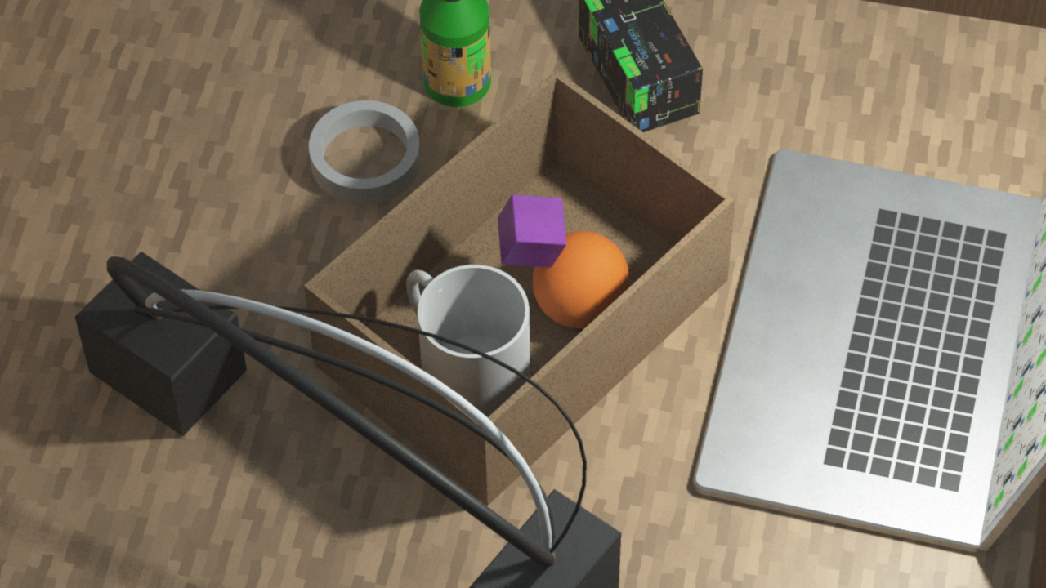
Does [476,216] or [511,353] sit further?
[476,216]

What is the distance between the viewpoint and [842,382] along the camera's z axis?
2.25 metres

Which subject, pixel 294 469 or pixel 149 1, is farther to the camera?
pixel 149 1

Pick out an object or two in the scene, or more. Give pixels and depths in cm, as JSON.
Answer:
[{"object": "box", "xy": [641, 60], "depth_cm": 236.9}, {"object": "laptop", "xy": [885, 355], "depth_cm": 225.9}]

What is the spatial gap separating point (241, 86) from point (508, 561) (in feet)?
2.00

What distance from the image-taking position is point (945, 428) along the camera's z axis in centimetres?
222.0

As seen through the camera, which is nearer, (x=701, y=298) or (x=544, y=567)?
(x=544, y=567)

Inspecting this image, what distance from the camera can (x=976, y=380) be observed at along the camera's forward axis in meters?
2.24

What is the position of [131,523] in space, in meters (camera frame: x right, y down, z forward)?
(-0.318, 0.186, 2.191)

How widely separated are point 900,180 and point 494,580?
1.891ft

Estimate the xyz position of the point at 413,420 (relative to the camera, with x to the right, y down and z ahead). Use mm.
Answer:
(-89, 102, 2193)

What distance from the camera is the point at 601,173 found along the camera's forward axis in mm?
2344

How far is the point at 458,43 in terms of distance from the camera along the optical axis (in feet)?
7.71

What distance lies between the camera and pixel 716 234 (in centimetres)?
223.3

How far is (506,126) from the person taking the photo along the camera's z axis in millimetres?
2272

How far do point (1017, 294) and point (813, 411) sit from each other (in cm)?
21.4

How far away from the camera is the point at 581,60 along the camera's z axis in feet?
8.05

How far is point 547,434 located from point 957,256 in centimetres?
39.8
